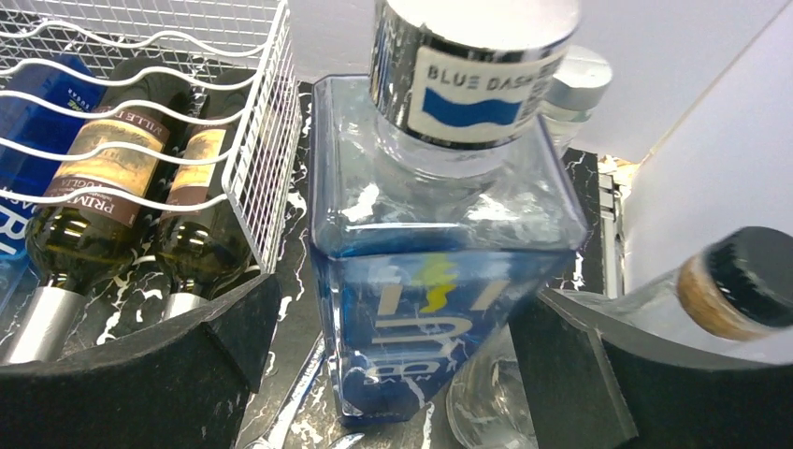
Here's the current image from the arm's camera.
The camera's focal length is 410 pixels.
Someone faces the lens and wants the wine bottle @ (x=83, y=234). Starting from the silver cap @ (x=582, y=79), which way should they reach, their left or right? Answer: right
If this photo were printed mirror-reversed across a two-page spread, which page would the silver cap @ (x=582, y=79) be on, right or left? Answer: left
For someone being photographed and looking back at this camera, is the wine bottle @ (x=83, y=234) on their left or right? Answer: right
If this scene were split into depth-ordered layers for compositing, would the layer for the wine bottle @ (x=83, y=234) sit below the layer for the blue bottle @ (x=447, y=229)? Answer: yes
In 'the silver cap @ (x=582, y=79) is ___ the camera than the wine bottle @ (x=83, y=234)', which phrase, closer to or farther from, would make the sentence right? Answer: closer to
